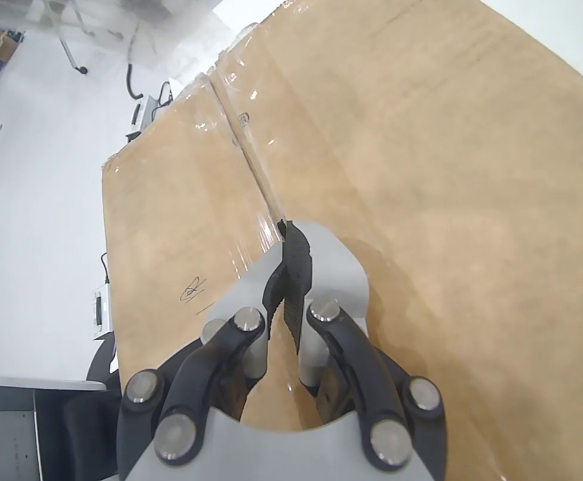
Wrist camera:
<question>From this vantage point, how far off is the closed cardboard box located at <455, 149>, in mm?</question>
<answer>It's 100 millimeters away.</answer>
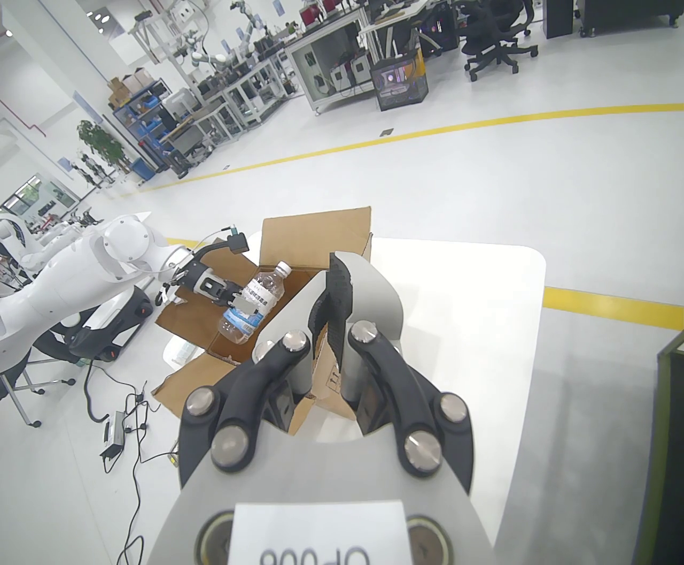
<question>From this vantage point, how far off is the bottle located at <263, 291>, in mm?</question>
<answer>It's 492 millimeters away.</answer>
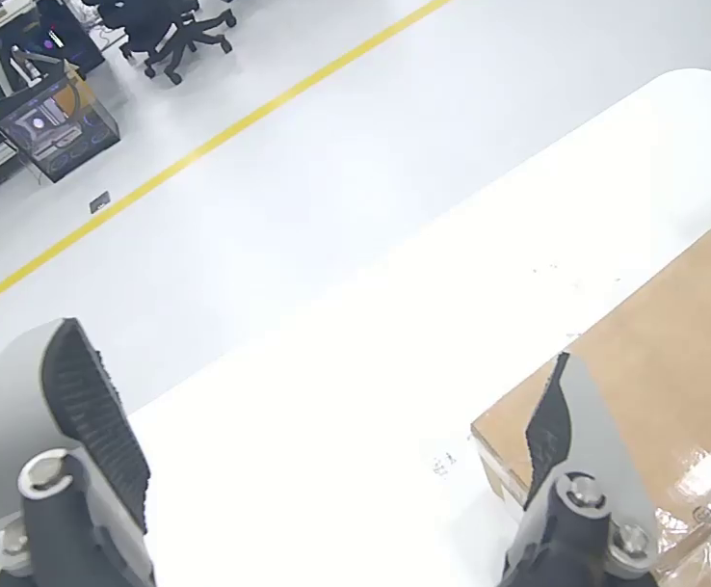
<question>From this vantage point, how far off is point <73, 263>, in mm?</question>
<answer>It's 2060 millimeters away.</answer>
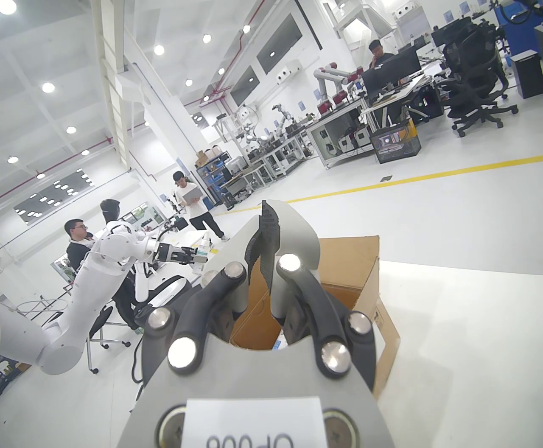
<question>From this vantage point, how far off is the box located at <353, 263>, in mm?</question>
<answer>It's 465 millimeters away.</answer>
